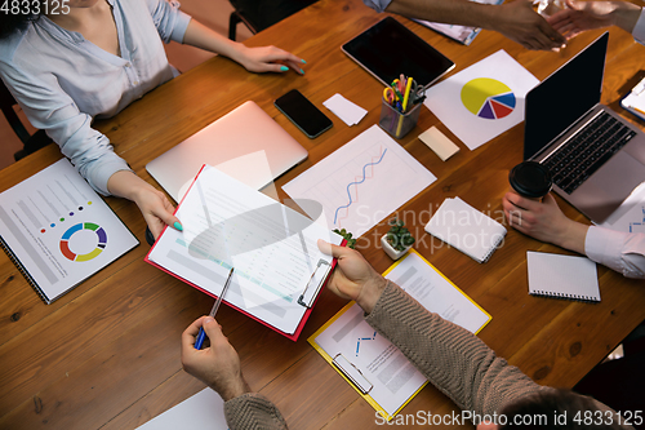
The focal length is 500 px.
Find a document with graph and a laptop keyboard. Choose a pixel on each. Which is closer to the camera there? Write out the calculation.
Document with graph: pixel (249, 251), depth ≈ 94.4 cm
Laptop keyboard: pixel (587, 151), depth ≈ 112.8 cm
Depths: 94.4 < 112.8
Closer to the camera: document with graph
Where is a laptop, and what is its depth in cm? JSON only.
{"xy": [230, 151], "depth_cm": 108.8}
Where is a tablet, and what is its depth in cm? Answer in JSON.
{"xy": [396, 54], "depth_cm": 125.2}
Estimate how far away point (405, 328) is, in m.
0.921
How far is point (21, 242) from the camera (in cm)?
99.9
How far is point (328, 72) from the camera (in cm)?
123.4
